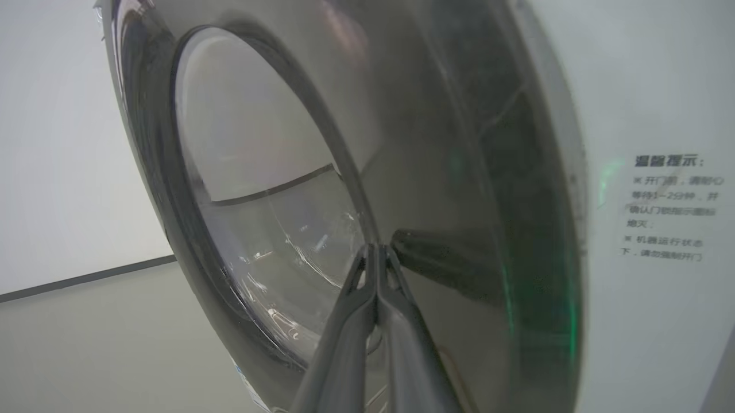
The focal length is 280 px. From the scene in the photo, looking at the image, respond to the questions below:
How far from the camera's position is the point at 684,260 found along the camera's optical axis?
0.297ft

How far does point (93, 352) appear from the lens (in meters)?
0.804

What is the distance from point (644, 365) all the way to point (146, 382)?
944mm

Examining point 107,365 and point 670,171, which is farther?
point 107,365

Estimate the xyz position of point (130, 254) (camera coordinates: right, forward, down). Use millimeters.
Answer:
(-1083, 1238, 213)

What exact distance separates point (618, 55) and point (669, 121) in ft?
0.085

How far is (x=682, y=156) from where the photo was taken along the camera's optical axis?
8.3 cm

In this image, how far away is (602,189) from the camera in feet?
0.308

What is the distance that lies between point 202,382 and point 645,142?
33.74 inches

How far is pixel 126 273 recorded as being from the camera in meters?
1.264

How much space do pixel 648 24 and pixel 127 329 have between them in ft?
4.185

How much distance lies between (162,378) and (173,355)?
72 mm

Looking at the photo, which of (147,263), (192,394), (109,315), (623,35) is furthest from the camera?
(147,263)

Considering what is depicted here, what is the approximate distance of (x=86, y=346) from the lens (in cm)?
83.1

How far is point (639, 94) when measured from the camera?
0.084 m

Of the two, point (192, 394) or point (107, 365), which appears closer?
point (192, 394)

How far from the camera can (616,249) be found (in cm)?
9.9

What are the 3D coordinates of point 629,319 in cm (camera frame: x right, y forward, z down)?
(10.0, 10.4, 4.3)

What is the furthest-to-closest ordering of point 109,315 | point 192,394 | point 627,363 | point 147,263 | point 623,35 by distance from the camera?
point 147,263 > point 109,315 > point 192,394 > point 627,363 > point 623,35

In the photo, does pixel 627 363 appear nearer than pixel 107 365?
Yes

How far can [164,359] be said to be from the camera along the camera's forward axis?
0.733m

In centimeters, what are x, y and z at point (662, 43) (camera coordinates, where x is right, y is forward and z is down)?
(8.6, 7.7, -4.8)

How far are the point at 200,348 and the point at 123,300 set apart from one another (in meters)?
0.577
